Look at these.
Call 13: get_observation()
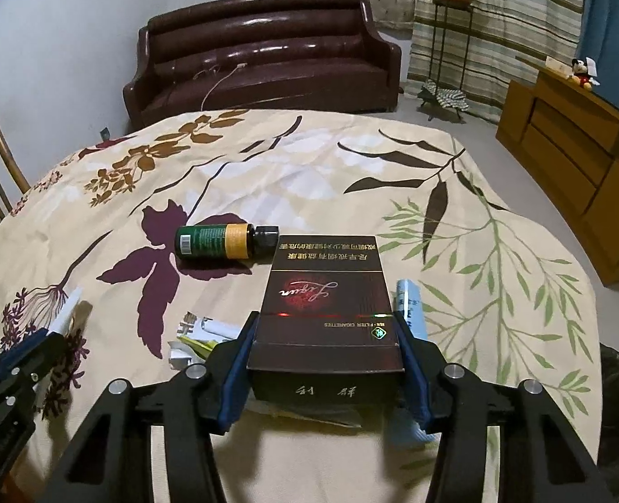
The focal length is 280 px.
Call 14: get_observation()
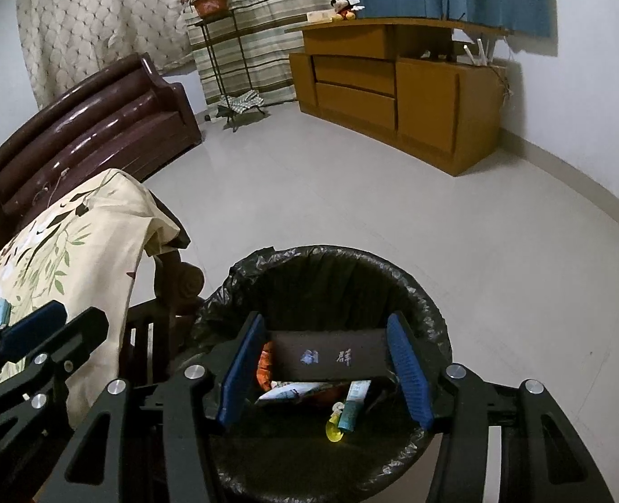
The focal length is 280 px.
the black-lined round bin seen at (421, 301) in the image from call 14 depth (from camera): 21 centimetres
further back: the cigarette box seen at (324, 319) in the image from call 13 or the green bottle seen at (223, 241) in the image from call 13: The green bottle
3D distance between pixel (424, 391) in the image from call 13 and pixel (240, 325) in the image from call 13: 11 centimetres
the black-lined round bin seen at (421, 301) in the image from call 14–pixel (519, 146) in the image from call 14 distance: 150 centimetres
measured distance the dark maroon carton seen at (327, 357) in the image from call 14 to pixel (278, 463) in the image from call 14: 16 centimetres
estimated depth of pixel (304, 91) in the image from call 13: 156 centimetres
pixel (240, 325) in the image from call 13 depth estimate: 15 centimetres
